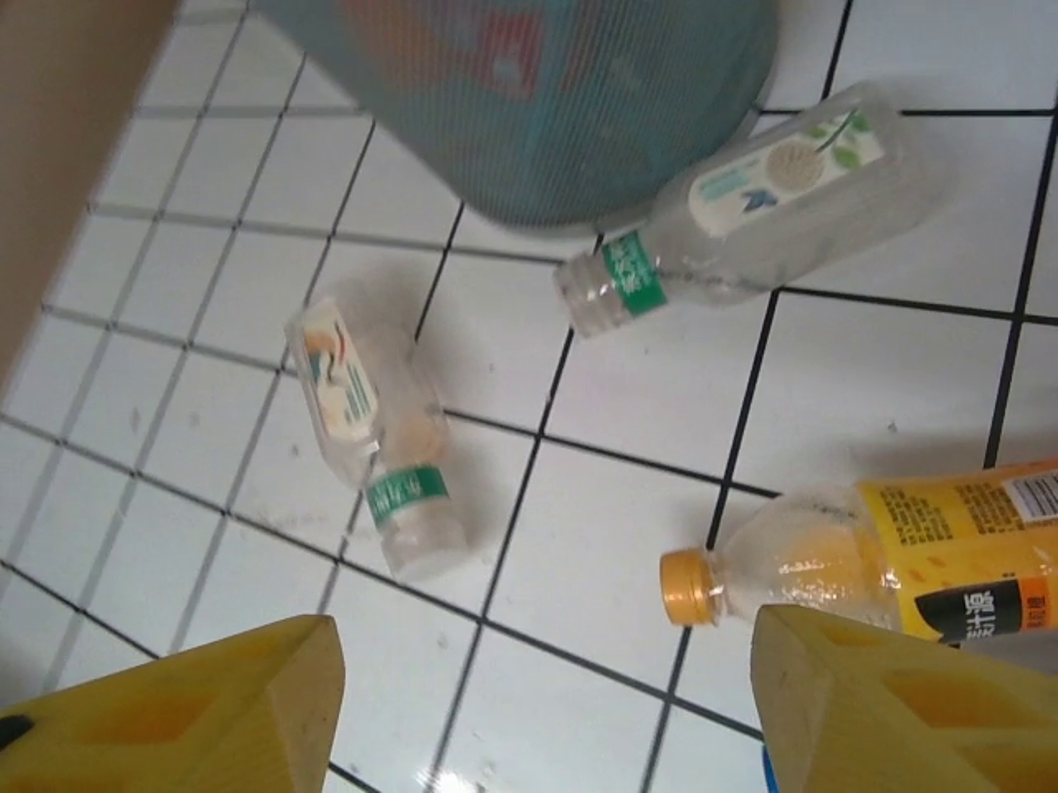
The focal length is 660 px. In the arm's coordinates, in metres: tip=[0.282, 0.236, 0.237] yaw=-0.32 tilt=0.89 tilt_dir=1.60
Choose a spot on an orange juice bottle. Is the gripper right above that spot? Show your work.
Orange juice bottle: pixel (943, 560)
Going straight down, the gripper lands at: (741, 643)
Gap right in the picture: about 0.074 m
Gap up in the picture: about 0.024 m
Picture right, in the arm's axes = (cos(yaw), sin(yaw)) = (cos(-0.32), sin(-0.32)) = (0.949, -0.315)
Picture up, in the arm's axes = (-sin(yaw), cos(yaw)) = (0.315, 0.949)
Move = gap right * picture right + gap up * picture up = 0.074 * (0.949, -0.315) + 0.024 * (0.315, 0.949) = (0.078, -0.001) m
New position = tip + move = (0.282, 0.236) + (0.078, -0.001) = (0.360, 0.235) m
Distance to move = sqrt(0.078^2 + (-0.001)^2) = 0.078 m
Lined up (within 0.02 m)? 0.078 >= 0.02, so no
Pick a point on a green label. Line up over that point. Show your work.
Green label: pixel (625, 260)
Going straight down, the gripper lands at: (741, 643)
Gap right in the picture: about -0.024 m
Gap up in the picture: about 0.169 m
Picture right, in the arm's axes = (cos(yaw), sin(yaw)) = (cos(-0.32), sin(-0.32)) = (0.949, -0.315)
Picture up, in the arm's axes = (-sin(yaw), cos(yaw)) = (0.315, 0.949)
Move = gap right * picture right + gap up * picture up = -0.024 * (0.949, -0.315) + 0.169 * (0.315, 0.949) = (0.030, 0.168) m
New position = tip + move = (0.282, 0.236) + (0.030, 0.168) = (0.312, 0.404) m
Distance to move = sqrt(0.030^2 + 0.168^2) = 0.171 m
Lined up already (within 0.02 m)? 0.171 >= 0.02, so no
